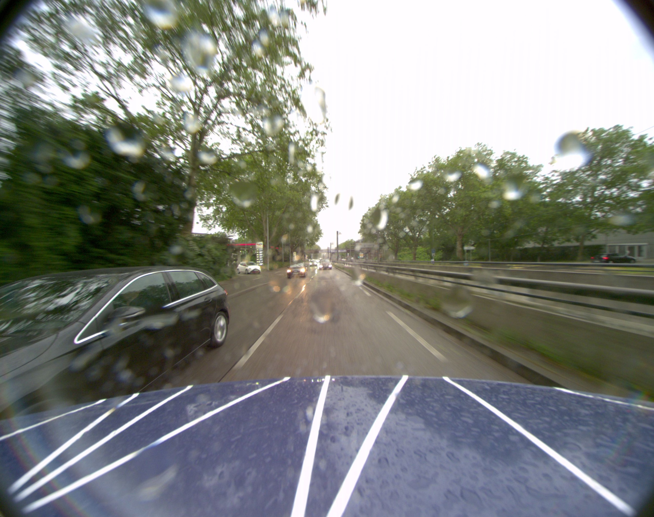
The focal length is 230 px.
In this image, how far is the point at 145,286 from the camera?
9.53ft

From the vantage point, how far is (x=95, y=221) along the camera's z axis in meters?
9.08

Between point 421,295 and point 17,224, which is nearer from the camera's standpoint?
point 421,295

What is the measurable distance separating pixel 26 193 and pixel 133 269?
4487mm

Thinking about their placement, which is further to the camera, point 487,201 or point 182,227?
point 487,201

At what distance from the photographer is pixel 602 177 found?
3361 centimetres

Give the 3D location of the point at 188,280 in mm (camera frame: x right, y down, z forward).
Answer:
(-2346, 321, 3857)

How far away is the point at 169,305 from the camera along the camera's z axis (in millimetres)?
3192

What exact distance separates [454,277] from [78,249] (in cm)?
2265

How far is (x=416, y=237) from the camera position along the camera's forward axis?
62695 millimetres

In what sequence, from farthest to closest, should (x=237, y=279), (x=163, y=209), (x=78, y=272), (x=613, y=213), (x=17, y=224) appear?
(x=613, y=213)
(x=237, y=279)
(x=163, y=209)
(x=78, y=272)
(x=17, y=224)

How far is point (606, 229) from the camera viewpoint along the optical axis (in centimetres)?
2927

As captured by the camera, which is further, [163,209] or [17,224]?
[163,209]

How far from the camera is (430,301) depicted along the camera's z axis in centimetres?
617

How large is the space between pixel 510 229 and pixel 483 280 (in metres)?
42.2

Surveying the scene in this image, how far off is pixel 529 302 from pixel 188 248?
1566 cm

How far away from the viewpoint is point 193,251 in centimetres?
1465

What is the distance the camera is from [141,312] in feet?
9.85

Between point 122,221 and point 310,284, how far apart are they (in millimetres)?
10670

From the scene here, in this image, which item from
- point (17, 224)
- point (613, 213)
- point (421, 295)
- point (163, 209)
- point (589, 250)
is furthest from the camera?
point (589, 250)

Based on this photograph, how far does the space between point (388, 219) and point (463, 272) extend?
41.8 metres

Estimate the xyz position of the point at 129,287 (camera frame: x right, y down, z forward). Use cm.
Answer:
(-234, 32, 270)

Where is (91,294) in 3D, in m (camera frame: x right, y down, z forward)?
(-2.57, 0.37, 2.49)
